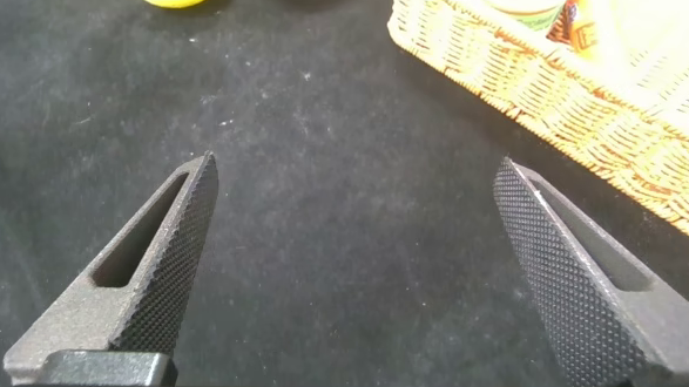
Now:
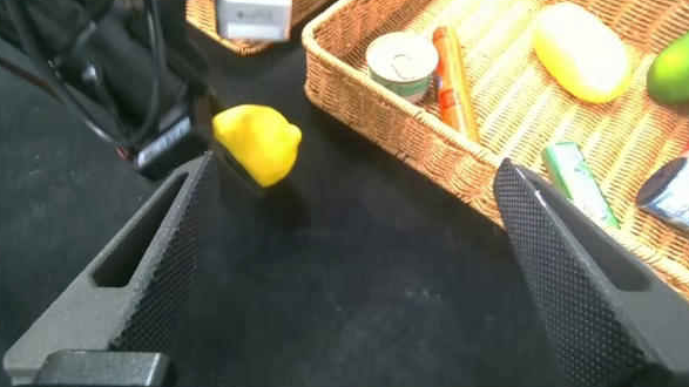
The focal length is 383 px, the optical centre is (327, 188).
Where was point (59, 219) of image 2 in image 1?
[107, 173]
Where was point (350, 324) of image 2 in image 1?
[438, 325]
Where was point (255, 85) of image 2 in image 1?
[327, 22]
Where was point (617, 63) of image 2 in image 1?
out of view
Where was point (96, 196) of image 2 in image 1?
[146, 148]
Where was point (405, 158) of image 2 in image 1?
[519, 116]
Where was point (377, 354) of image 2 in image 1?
[473, 369]
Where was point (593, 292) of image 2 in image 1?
on the gripper
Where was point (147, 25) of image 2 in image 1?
out of view
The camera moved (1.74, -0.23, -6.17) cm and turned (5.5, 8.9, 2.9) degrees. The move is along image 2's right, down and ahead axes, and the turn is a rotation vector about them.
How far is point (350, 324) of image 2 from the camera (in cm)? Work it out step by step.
Same point in image 1: (438, 325)
Lens distortion: small
Corrected for the turn = (438, 325) rotated by (-5.5, -8.9, -2.9) degrees = (386, 358)
Parallax in x = 386 - 350 = 36 px
Pixels from centre = 386 - 327 = 59 px
Depth = (focal length × move right - pixels from centre × move ahead) / parallax = (383 × 1.74 - 59 × (-6.17)) / 36 = (666.42 - (-364.03)) / 36 = 1030.45 / 36 = 28.6 cm
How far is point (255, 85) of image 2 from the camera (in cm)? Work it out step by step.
Same point in image 1: (327, 22)
Lens distortion: small
Corrected for the turn = (327, 22) rotated by (-5.5, -8.9, -2.9) degrees = (261, 64)
Parallax in y = 64 - 85 = -21 px
Pixels from centre = 64 - 188 = -124 px
Depth = (focal length × move down - pixels from centre × move ahead) / parallax = (383 × (-0.23) - (-124) × (-6.17)) / (-21) = (-88.09 - 765.08) / (-21) = -853.17 / (-21) = 40.6 cm
